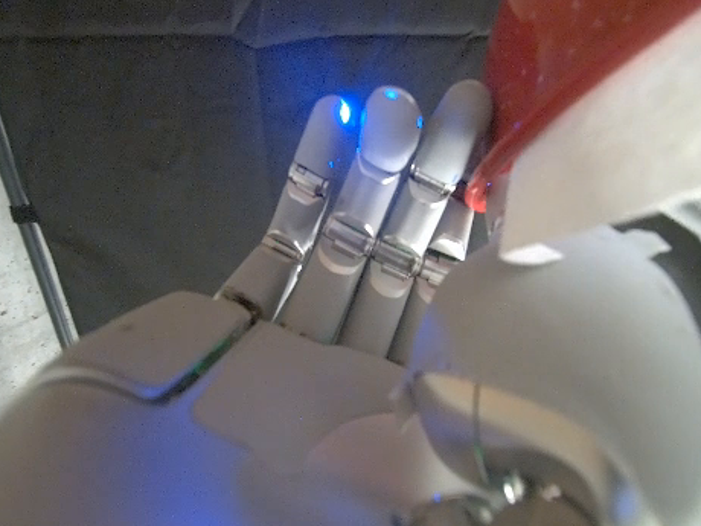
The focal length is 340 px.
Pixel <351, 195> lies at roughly 10 cm from the camera.
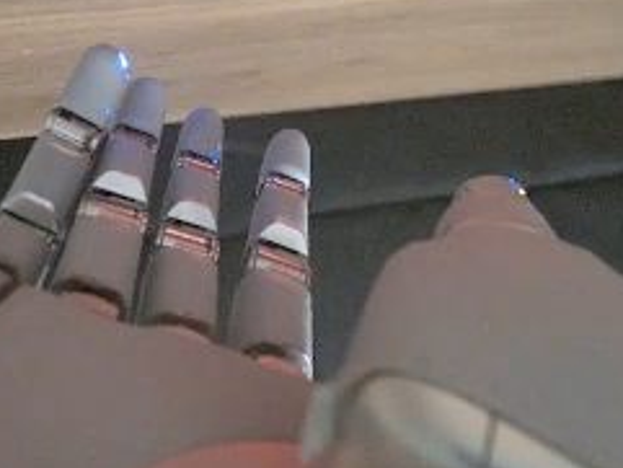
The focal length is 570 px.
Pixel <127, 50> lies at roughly 36 cm from the camera.
